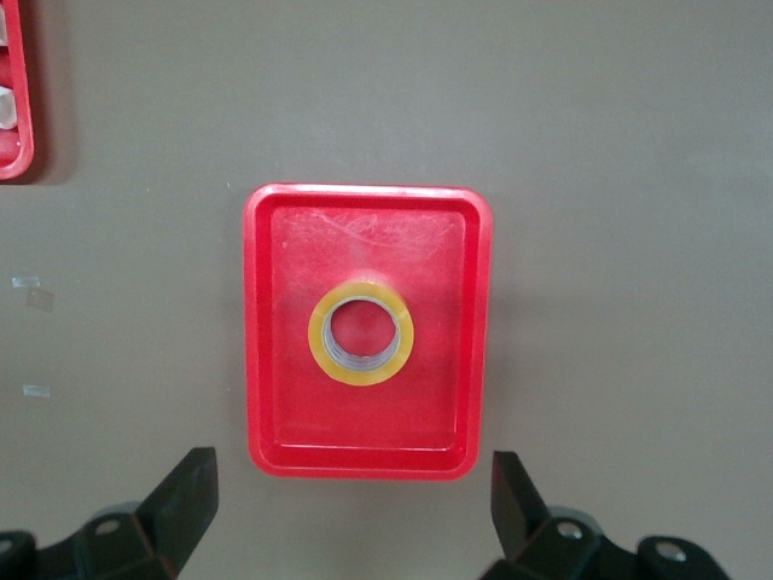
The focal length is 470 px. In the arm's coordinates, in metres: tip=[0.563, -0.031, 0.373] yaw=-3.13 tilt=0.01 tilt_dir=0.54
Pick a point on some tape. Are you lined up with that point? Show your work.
Tape: pixel (360, 332)
Spot straight below the gripper: (380, 304)
Offset right in the picture: about -0.024 m
Offset up in the picture: about -0.034 m
Picture right, in the arm's axes = (cos(yaw), sin(yaw)) = (cos(-3.13), sin(-3.13)) = (-1.000, -0.012)
Picture up, in the arm's axes = (-sin(yaw), cos(yaw)) = (0.012, -1.000)
Move = offset right * picture right + offset up * picture up = -0.024 * (-1.000, -0.012) + (-0.034) * (0.012, -1.000) = (0.024, 0.034) m
New position = tip + move = (0.563, -0.031) + (0.024, 0.034) = (0.587, 0.003) m
Length of the move = sqrt(0.024^2 + 0.034^2) = 0.042 m
Lined up (within 0.02 m)? 0.042 >= 0.02, so no
